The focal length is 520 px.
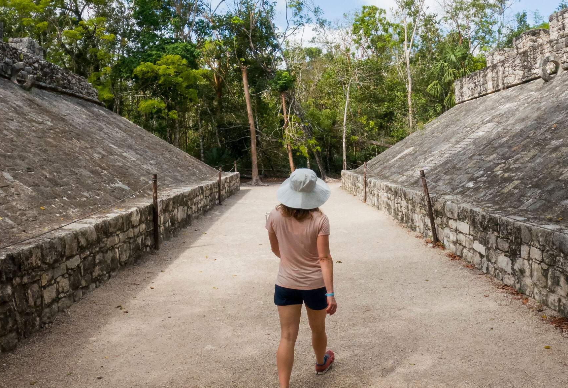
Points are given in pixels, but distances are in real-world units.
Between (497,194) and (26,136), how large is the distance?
8047 millimetres

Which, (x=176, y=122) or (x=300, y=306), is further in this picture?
(x=176, y=122)

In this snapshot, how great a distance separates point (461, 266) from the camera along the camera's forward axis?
7.56m

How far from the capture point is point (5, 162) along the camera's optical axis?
25.0 ft

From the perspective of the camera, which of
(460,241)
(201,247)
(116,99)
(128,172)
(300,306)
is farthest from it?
(116,99)

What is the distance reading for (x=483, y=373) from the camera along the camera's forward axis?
161 inches

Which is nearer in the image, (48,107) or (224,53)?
(48,107)

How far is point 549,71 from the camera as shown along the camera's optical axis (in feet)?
40.9

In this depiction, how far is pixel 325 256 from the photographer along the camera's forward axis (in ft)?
12.0

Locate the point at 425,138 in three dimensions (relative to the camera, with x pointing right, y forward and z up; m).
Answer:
(4.86, 17.66, 1.91)

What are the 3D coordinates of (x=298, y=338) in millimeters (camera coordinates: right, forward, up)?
(143, 5244, -1406)

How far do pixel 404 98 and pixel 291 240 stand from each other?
105 feet

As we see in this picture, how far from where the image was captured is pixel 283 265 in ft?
12.3

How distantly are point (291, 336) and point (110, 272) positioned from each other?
14.3 ft

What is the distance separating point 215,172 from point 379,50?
18395 mm

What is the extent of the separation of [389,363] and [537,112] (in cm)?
808

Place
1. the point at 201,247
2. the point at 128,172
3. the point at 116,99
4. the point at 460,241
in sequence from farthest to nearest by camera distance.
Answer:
the point at 116,99
the point at 128,172
the point at 201,247
the point at 460,241

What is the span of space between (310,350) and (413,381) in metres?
1.06

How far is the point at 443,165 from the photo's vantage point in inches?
468

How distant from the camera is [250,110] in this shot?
28.5 metres

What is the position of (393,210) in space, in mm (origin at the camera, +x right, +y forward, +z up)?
(2722, 12936, -394)

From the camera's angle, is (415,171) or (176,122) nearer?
(415,171)

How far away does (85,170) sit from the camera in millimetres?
9828
